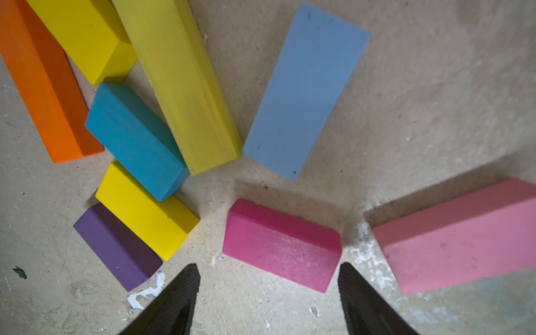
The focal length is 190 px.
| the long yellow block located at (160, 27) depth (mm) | 84 |
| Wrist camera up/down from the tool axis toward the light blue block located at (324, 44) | up |
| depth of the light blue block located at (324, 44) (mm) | 70 |
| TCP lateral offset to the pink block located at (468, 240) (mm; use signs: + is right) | 82 |
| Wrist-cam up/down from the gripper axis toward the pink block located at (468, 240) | up |
